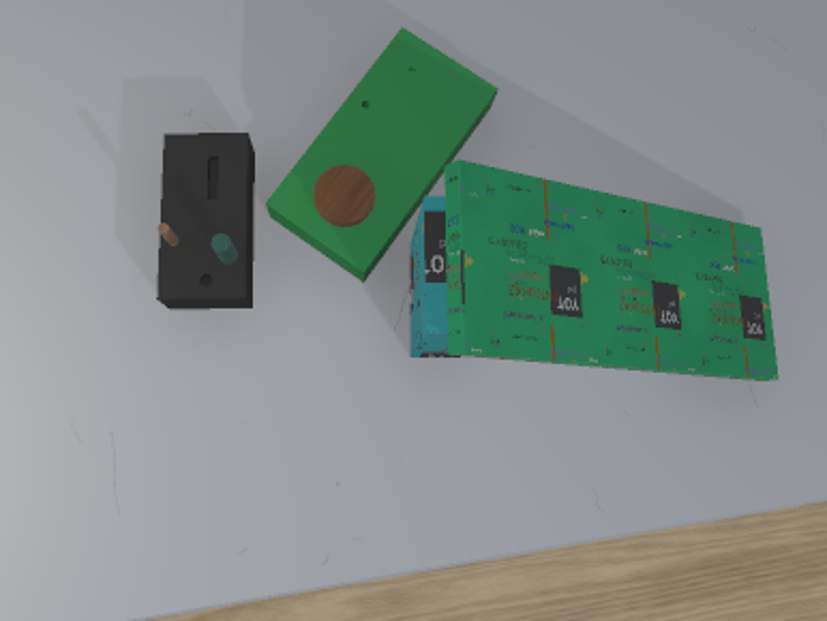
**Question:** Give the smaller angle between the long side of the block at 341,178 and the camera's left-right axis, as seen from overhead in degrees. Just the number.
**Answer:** 55

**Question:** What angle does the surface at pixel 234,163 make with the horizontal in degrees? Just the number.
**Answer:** 0

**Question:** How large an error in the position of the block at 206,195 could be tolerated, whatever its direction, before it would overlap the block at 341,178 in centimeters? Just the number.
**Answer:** 1.1

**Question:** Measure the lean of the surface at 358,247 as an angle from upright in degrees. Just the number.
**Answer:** 90

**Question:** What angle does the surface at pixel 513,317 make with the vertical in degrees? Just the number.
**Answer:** 60

